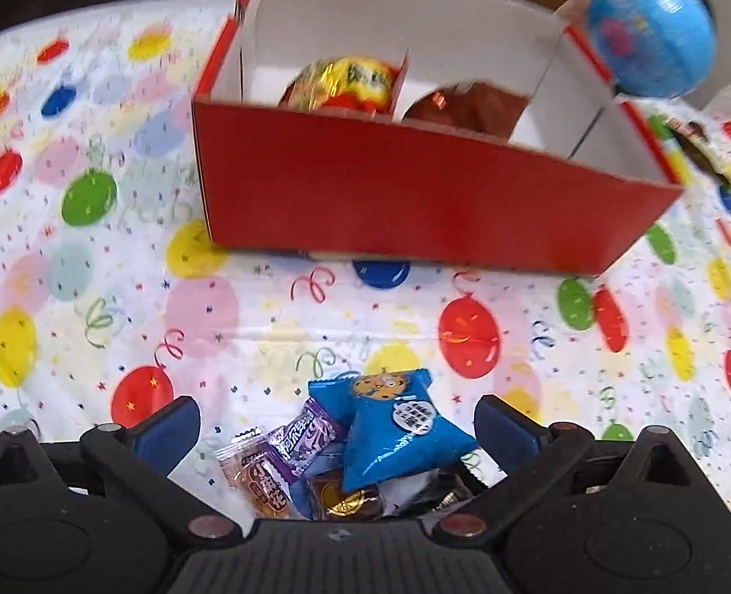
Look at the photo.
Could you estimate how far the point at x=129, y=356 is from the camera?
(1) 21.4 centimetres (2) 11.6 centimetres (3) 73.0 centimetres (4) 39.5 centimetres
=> 1
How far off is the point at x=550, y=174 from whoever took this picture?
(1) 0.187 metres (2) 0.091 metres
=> 1
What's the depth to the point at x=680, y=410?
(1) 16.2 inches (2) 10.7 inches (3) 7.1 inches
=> 2
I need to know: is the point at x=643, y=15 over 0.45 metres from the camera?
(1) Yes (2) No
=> 2
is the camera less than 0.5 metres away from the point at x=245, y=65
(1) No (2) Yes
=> 2
